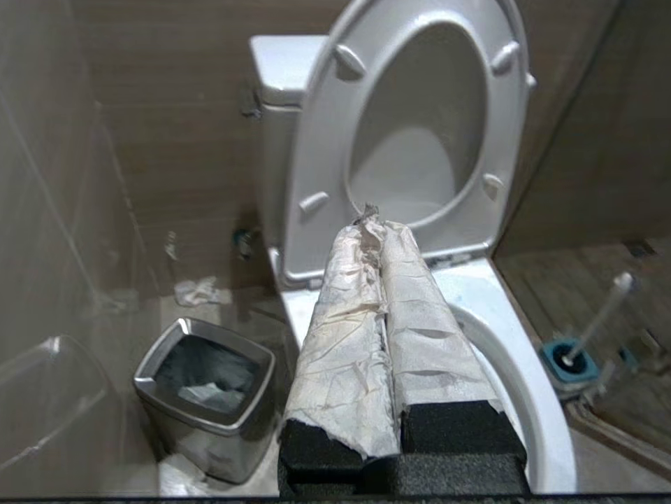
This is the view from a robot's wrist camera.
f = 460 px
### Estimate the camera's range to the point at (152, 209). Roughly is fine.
about 105 centimetres

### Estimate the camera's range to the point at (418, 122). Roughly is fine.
about 67 centimetres

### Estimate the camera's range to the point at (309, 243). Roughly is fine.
about 73 centimetres

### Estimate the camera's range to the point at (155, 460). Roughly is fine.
about 95 centimetres

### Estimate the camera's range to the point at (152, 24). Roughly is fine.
about 76 centimetres

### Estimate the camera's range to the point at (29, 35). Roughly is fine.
about 54 centimetres

